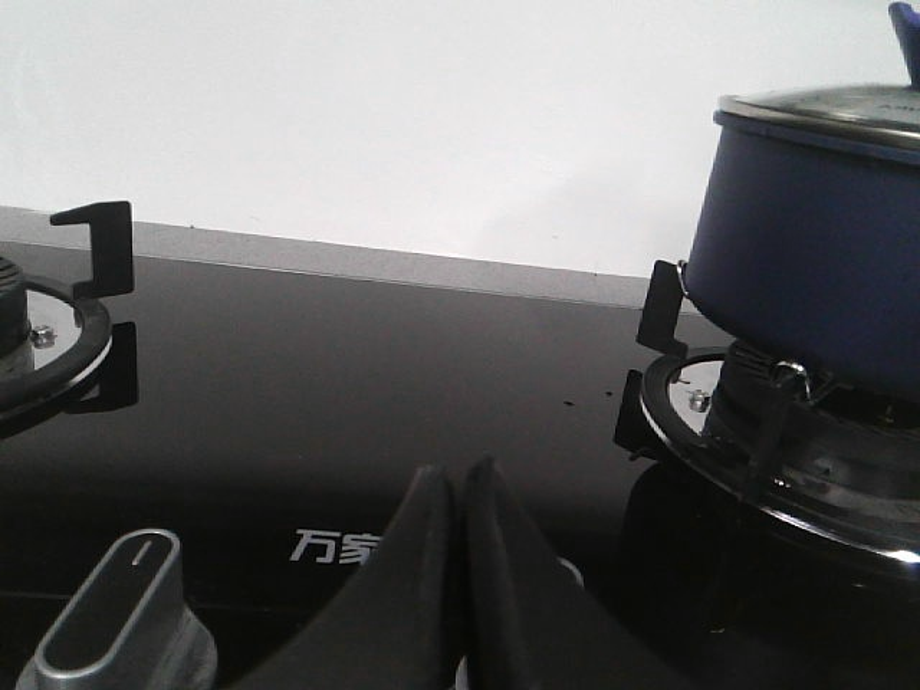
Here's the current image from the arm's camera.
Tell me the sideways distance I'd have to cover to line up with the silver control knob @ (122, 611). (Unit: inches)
left 3
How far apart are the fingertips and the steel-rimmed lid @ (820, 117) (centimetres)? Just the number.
21
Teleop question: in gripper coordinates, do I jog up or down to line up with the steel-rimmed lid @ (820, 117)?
up
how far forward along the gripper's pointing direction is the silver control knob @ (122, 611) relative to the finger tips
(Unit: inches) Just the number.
1
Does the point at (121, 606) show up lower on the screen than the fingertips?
yes
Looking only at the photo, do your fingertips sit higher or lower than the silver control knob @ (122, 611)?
higher
